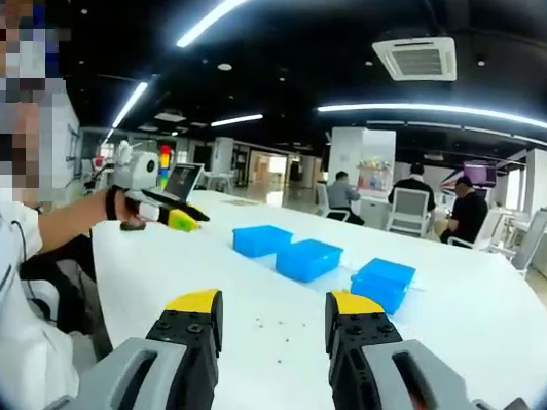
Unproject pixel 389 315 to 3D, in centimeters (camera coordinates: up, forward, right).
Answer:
(-22.2, 34.3, 22.5)

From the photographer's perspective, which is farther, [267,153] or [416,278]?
[267,153]

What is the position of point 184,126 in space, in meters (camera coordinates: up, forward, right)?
(1.966, 4.950, -2.270)

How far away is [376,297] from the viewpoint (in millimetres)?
362

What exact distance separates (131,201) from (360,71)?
3.30 meters

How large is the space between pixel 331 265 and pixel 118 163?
1.783 ft

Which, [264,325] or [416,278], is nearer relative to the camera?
[264,325]

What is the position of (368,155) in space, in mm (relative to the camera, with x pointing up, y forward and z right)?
(953, 3918, 1878)

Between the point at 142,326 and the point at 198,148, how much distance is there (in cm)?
525.3

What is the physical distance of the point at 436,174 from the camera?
408.2cm

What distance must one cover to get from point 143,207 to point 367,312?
0.33 m

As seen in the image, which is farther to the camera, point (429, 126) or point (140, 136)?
point (140, 136)

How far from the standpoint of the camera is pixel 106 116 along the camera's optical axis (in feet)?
15.34

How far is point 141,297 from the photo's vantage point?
0.32 m

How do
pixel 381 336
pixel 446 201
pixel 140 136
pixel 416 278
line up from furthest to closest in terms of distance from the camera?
1. pixel 140 136
2. pixel 446 201
3. pixel 416 278
4. pixel 381 336

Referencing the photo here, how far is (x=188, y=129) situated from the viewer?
499.0cm

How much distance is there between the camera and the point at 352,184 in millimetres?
4220

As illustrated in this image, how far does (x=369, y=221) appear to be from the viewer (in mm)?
3105

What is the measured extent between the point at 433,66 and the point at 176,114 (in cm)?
546.8

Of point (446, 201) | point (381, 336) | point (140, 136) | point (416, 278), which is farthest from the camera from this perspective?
point (140, 136)

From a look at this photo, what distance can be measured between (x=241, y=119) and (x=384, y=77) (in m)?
3.23

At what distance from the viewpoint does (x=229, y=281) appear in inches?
18.10

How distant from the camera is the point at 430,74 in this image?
1767mm
